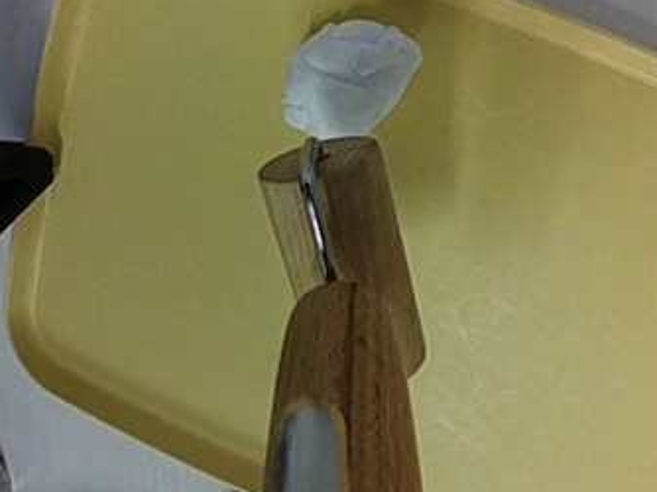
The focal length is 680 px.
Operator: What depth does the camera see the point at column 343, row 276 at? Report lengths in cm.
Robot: approximately 14.4 cm
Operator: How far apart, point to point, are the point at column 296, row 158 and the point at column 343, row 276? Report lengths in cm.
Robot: approximately 3.0 cm
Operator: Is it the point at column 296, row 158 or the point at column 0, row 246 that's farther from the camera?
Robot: the point at column 0, row 246
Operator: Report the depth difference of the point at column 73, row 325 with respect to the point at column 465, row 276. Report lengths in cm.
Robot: approximately 5.4 cm
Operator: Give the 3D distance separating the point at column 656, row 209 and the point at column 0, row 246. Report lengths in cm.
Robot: approximately 27.9 cm
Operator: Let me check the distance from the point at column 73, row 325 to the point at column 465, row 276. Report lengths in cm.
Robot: approximately 17.5 cm
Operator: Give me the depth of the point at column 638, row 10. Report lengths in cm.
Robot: approximately 20.0 cm
